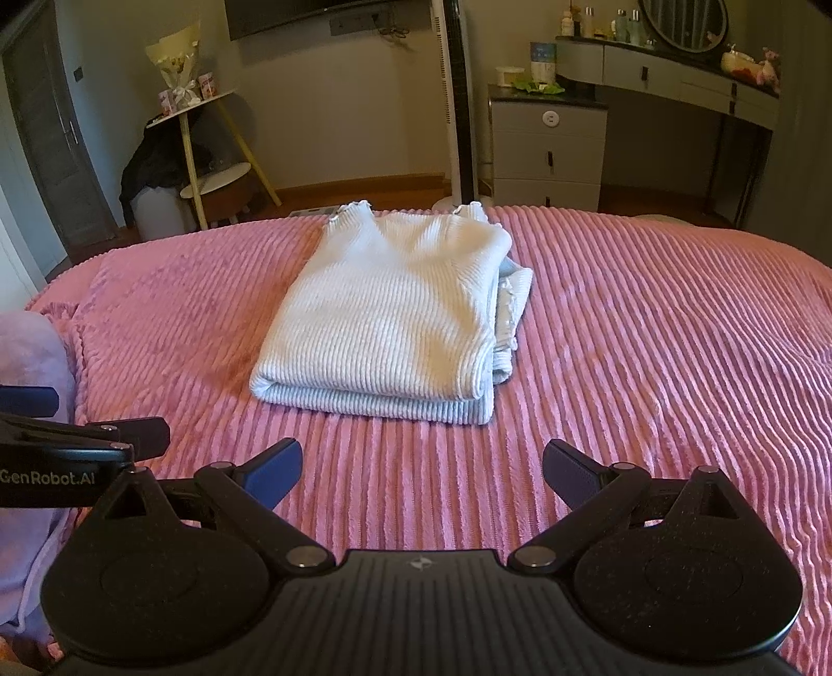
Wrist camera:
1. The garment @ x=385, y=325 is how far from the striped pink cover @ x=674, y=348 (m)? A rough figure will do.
It comes to 0.25 m.
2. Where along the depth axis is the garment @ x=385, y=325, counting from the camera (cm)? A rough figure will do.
Looks like 28 cm.
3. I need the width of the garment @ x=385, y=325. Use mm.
Something like 194 mm.
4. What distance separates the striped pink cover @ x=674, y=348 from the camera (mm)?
The camera is 295 mm from the striped pink cover @ x=674, y=348.
